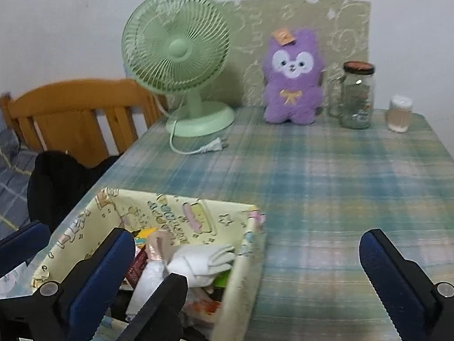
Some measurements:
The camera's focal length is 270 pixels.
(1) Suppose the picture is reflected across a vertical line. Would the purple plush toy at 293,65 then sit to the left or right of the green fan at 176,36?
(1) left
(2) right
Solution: 1
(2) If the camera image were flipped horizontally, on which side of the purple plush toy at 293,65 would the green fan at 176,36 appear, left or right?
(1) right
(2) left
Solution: 1
